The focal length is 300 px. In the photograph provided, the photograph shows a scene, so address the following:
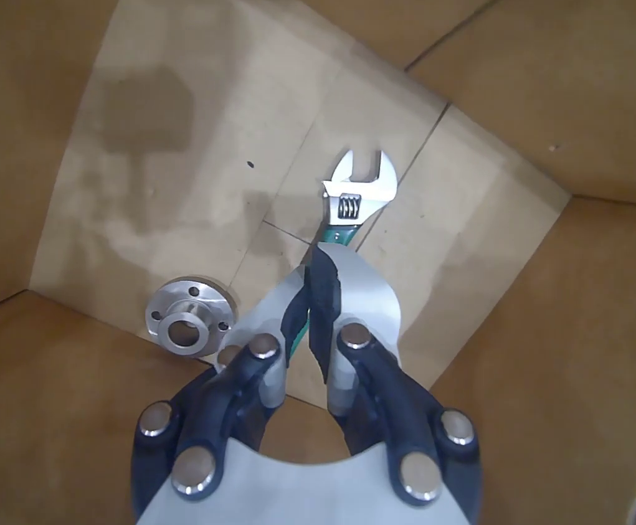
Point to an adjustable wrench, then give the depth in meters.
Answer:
(355, 191), 0.181 meters

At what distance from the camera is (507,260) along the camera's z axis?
0.213 meters

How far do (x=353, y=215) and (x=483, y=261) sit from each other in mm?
103

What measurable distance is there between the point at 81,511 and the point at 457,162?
0.257 m

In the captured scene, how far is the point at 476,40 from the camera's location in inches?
4.24

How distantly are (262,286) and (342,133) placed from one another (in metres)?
0.109

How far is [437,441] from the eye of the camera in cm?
6.6

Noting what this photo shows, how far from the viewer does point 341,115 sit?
0.173m

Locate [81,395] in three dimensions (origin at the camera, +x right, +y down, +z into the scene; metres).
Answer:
(-0.123, 0.070, 0.148)

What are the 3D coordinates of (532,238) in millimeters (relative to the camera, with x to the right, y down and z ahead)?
(153, -17, 210)

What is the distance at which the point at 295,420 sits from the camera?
0.212m

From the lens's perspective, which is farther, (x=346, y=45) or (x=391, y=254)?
(x=391, y=254)

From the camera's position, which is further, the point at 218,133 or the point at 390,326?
the point at 218,133

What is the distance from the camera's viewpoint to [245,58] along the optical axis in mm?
160

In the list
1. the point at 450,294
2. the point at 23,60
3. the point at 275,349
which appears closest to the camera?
the point at 275,349

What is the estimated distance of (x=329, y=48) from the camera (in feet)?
0.532

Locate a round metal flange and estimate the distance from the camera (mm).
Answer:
(188,316), 186 mm

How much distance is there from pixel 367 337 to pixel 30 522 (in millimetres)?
140

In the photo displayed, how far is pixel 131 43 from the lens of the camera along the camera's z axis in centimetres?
15.3
